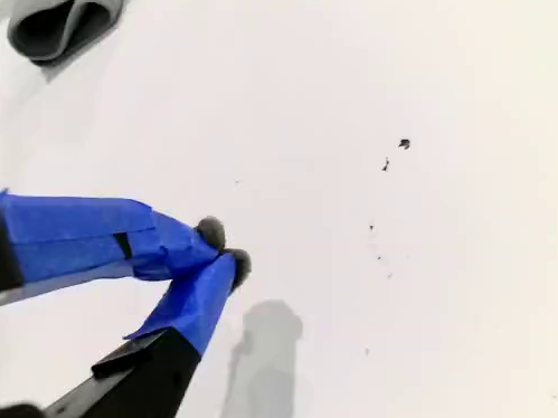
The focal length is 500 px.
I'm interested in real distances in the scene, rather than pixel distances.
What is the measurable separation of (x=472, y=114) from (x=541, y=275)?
0.168 feet

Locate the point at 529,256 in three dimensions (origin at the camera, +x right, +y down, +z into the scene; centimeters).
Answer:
(6.2, 1.2, 12.7)

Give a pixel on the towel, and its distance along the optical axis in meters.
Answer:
(71, 2), 0.323 meters

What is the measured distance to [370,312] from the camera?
14.5cm

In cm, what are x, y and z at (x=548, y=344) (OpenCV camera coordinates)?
(6.2, 3.1, 11.8)

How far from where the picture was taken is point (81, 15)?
320 mm

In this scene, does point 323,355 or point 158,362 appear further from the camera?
point 323,355

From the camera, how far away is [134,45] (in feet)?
0.909

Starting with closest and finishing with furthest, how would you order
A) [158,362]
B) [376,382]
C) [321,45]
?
[158,362] → [376,382] → [321,45]

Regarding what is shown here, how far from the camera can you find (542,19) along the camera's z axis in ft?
0.487

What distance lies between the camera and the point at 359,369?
0.462ft

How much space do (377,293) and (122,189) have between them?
136 millimetres

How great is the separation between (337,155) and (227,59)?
85 mm

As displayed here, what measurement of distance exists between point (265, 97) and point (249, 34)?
0.040 m

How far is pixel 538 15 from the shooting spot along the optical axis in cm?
15.0

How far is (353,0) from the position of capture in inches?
7.70

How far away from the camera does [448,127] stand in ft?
0.501
